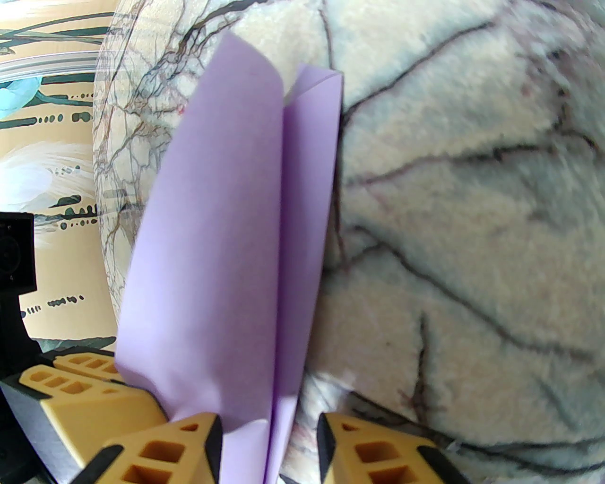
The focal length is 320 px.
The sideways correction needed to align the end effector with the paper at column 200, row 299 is 0.020 m to the left.
